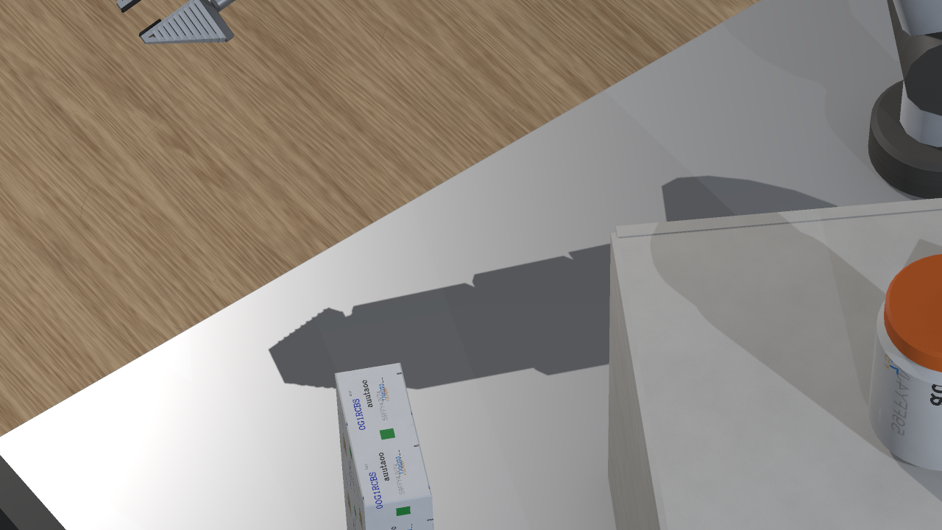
Operator: Which lies at the greater depth: the point at (352, 372) or the point at (475, 156)?
Robot: The point at (475, 156).
Operator: Which object has the greater depth, the point at (796, 364) or the point at (938, 170)?
Robot: The point at (938, 170).
Operator: From the point at (717, 52), how far is the point at (475, 156)? Report lengths in metres.
Robot: 0.94 meters.
Operator: How far apart, point to point, are the point at (796, 364) and the point at (765, 408)? Report lengths in metres.
Robot: 0.04 meters.
Operator: Say how far the point at (319, 279) is from the point at (938, 170). Report lengths in metres.
Robot: 0.42 meters.
Operator: please estimate depth for the point at (717, 52)
Report lengths in metres.
Robot: 2.42 meters.
Operator: Quick one: depth of the point at (765, 408)? Report lengths in metres.
Robot: 1.92 meters.
Operator: From where this photo was taken, how far away is the point at (319, 279)? Report lengths in metres.
Robot: 2.29 meters.
